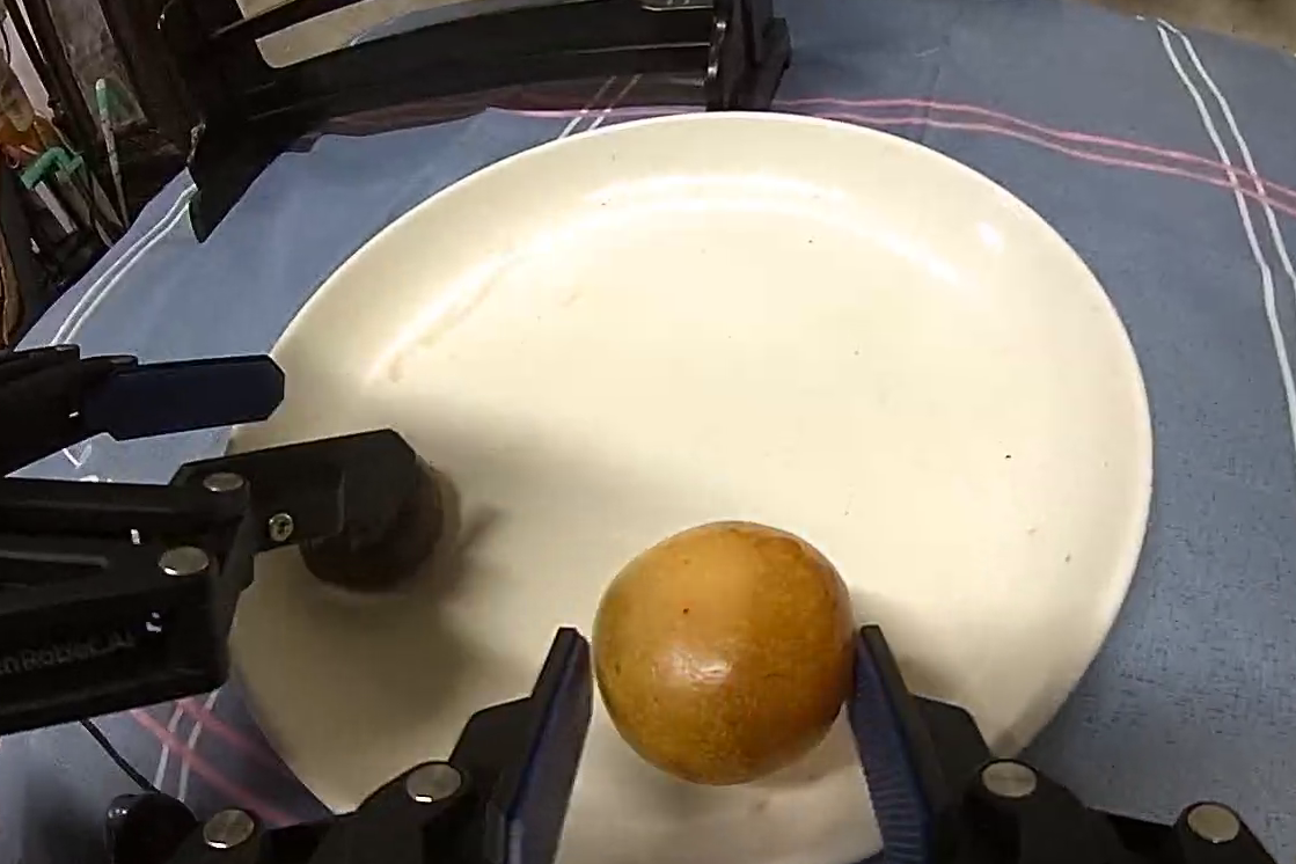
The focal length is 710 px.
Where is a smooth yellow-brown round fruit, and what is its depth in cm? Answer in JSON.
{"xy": [725, 653], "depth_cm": 10.6}
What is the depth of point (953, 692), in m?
0.130
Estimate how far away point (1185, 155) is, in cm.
22.8
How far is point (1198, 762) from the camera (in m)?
0.122
